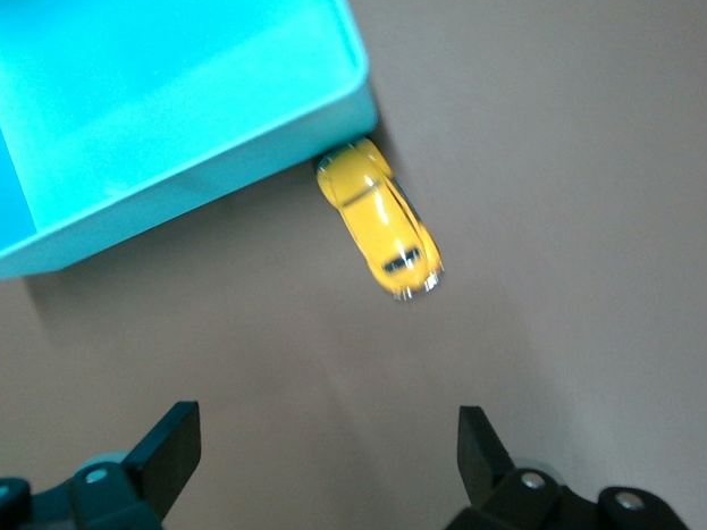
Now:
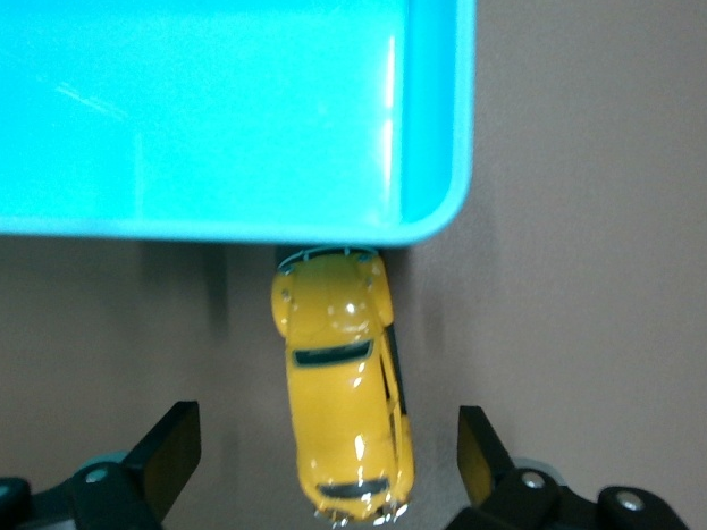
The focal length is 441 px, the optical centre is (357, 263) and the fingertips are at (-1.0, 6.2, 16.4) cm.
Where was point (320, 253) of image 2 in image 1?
[337, 153]
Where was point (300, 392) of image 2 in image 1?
[352, 219]
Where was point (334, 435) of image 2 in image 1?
[377, 227]
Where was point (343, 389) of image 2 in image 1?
[372, 212]
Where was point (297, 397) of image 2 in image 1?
[352, 223]
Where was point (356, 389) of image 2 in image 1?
[379, 209]
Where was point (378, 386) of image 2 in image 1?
[391, 199]
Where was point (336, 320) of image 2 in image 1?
[356, 178]
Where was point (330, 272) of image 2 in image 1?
[346, 157]
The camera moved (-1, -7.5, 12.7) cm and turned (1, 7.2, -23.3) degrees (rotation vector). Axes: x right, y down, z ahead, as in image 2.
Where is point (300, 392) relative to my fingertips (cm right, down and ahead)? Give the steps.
Same point in image 1: (352, 219)
Lens distortion: small
With the camera's turn undone = (352, 219) rotated by (-1, -7.2, 23.3) degrees = (314, 217)
Parallax in y = 217 − 392 = -175 px
Pixels from centre = 217 − 263 = -46 px
Depth = (focal length × move down − pixels from centre × move ahead) ÷ parallax = (441 × (-7.5) − (-46) × 12.7) ÷ (-175) = (-3307.5 − (-584.2)) ÷ (-175) = -2723.3 ÷ (-175) = 15.6 cm
Right of the camera = (x − centre x) × depth ÷ focal length = (300 − 357) × 15.6 ÷ 441 = -2.0 cm
Down from the camera = (y − centre y) × depth ÷ focal length = (392 − 263) × 15.6 ÷ 441 = 4.6 cm
Offset = (right, down, depth) − fingertips = (-2.0, 4.6, 15.6) − (-1.0, 6.2, 16.4) = (-1.0, -1.6, -0.8) cm
Between the fingers? maybe
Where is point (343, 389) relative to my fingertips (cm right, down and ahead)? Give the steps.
Same point in image 1: (372, 212)
Lens distortion: small
With the camera's turn undone = (372, 212) rotated by (-1, -7.2, 23.3) degrees = (335, 219)
Parallax in y = 219 − 389 = -170 px
Pixels from centre = 219 − 263 = -44 px
Depth = (focal length × move down − pixels from centre × move ahead) ÷ parallax = (441 × (-7.5) − (-44) × 12.7) ÷ (-170) = (-3307.5 − (-558.8)) ÷ (-170) = -2748.7 ÷ (-170) = 16.2 cm
Right of the camera = (x − centre x) × depth ÷ focal length = (343 − 357) × 16.2 ÷ 441 = -0.5 cm
Down from the camera = (y − centre y) × depth ÷ focal length = (389 − 263) × 16.2 ÷ 441 = 4.6 cm
Offset = (right, down, depth) − fingertips = (-0.5, 4.6, 16.2) − (-1.0, 6.2, 16.4) = (0.5, -1.6, -0.2) cm
Between the fingers? maybe
